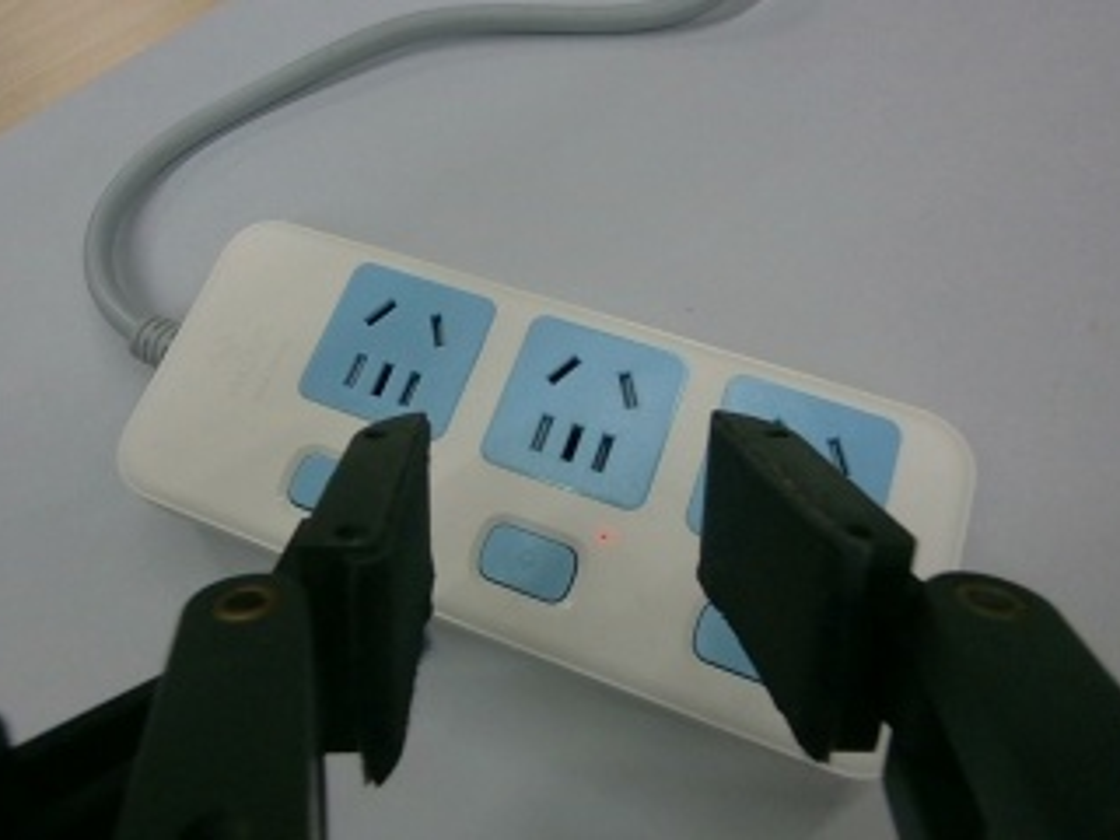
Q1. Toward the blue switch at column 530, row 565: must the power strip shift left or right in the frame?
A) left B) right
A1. B) right

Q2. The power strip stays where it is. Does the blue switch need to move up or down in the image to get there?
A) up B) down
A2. A) up

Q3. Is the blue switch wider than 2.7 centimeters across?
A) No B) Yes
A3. A) No

